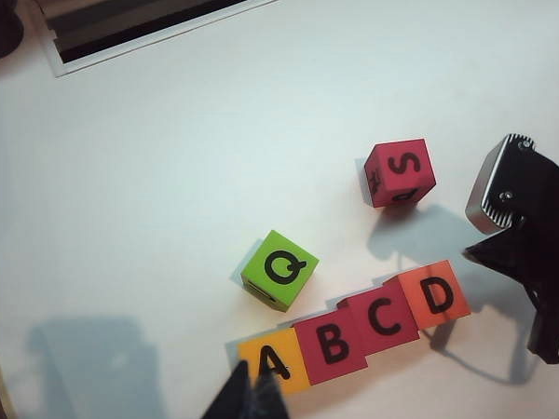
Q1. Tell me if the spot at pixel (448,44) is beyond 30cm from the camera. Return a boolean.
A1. true

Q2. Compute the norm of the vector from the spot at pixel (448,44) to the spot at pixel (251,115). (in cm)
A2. Straight line: 26.3cm.

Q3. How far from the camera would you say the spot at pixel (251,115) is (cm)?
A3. 47.5cm.

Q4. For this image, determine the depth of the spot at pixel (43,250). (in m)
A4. 0.420m, roughly.

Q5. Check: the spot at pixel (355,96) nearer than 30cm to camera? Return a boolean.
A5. false

